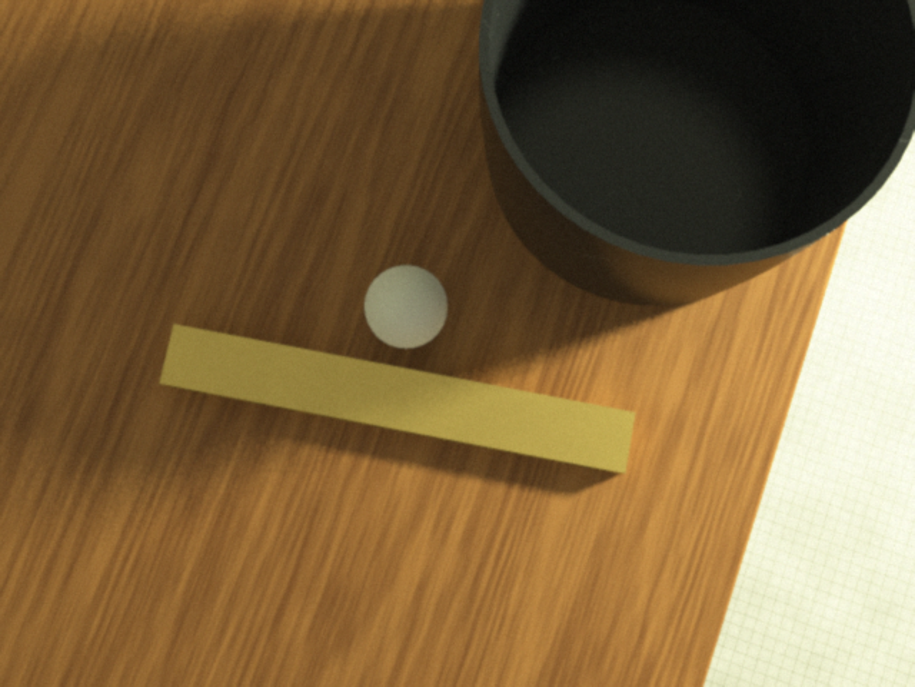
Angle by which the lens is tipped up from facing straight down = 9 degrees
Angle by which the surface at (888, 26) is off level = 89 degrees
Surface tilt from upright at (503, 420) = 90 degrees
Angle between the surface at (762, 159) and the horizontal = 0 degrees
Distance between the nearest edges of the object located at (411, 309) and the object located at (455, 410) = 0.4in
